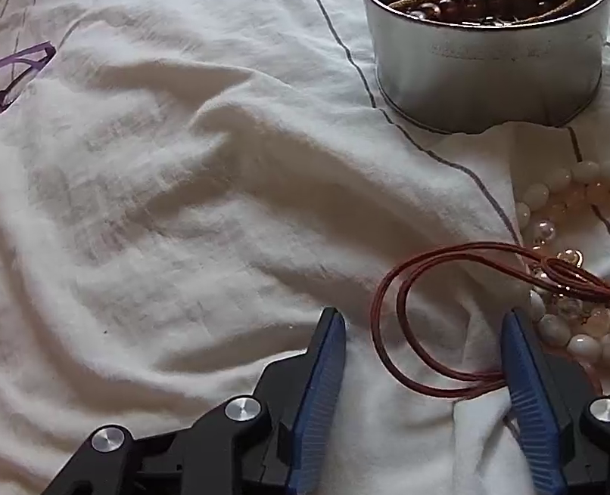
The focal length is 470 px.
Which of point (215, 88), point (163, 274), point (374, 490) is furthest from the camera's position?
point (215, 88)

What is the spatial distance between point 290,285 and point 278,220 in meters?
0.022

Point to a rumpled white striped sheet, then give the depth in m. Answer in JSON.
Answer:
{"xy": [195, 203], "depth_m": 0.160}

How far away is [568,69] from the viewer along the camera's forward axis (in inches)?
5.08

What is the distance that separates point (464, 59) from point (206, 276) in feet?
0.351

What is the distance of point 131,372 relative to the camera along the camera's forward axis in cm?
14.1

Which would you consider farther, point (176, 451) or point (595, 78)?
point (595, 78)

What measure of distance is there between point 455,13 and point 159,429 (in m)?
0.186

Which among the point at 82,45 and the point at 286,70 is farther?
the point at 82,45

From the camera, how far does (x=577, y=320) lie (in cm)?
11.0

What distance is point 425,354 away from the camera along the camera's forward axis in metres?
0.120

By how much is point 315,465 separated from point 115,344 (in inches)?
3.56

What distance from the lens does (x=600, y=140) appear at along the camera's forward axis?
0.438 ft

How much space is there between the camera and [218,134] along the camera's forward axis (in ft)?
0.531

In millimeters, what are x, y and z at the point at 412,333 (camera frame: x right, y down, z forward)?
(28, 24, 123)

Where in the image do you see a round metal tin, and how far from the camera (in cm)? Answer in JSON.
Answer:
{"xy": [483, 81], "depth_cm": 13.7}

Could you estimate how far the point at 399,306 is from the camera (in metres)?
0.125

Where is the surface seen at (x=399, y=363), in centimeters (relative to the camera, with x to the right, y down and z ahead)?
(2.4, 3.2, 12.1)

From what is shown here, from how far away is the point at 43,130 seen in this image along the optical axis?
21.1 cm

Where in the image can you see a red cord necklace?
(423, 302)
